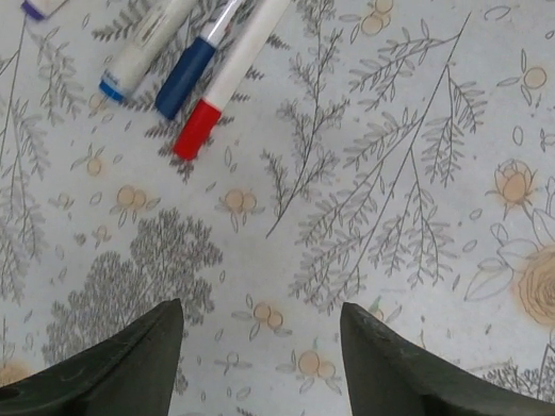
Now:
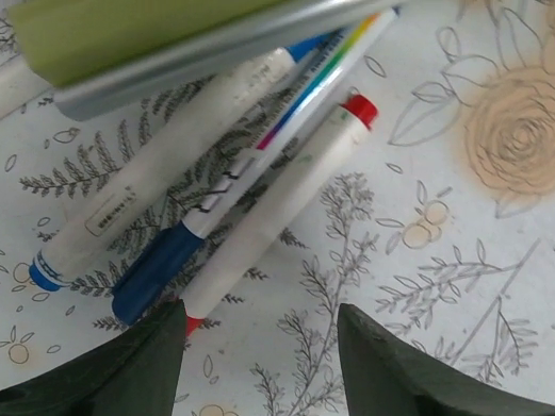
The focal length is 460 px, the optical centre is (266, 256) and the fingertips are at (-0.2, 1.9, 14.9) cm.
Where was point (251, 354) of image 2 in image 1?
[259, 142]
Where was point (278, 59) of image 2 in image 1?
out of view
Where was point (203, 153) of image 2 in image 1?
out of view
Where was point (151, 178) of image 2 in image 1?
[175, 2]
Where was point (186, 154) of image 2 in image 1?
out of view
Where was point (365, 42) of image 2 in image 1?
out of view
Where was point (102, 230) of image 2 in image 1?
[144, 43]
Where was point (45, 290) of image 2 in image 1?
[110, 112]
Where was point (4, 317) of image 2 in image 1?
[84, 138]
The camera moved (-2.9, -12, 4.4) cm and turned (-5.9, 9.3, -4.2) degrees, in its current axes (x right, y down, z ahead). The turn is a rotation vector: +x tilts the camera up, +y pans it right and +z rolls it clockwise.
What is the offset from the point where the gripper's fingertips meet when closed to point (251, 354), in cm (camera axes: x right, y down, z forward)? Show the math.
Match in image 1: (259, 142)
Lens distortion: small
Corrected for the turn = (259, 142) rotated by (5.9, -9.3, 4.2) degrees = (193, 85)
Shift in y = 85 − 354 = -269 px
Pixels from centre = 85 − 256 = -171 px
Depth = (focal length × move down − pixels from centre × move ahead) ÷ shift = (460 × (-12) − (-171) × 4.4) ÷ (-269) = (-5520 − (-752.4)) ÷ (-269) = -4767.6 ÷ (-269) = 17.7 cm
Right of the camera = (x − centre x) × depth ÷ focal length = (251 − 266) × 17.7 ÷ 460 = -0.6 cm
Down from the camera = (y − centre y) × depth ÷ focal length = (354 − 256) × 17.7 ÷ 460 = 3.8 cm
Offset = (right, down, depth) − fingertips = (-0.6, 3.8, 17.7) − (-0.2, 1.9, 14.9) = (-0.4, 1.9, 2.8) cm
Between the fingers? no
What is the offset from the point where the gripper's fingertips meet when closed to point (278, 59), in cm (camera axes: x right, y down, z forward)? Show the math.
Match in image 1: out of view, so can't triangulate
Depth by eye ≈ 13.5 cm
Right of the camera = (x − centre x) × depth ÷ focal length = (278 − 266) × 13.5 ÷ 460 = 0.4 cm
Down from the camera = (y − centre y) × depth ÷ focal length = (59 − 256) × 13.5 ÷ 460 = -5.8 cm
Offset = (right, down, depth) − fingertips = (0.4, -5.8, 13.5) − (-0.2, 1.9, 14.9) = (0.6, -7.7, -1.4) cm
Between the fingers? no
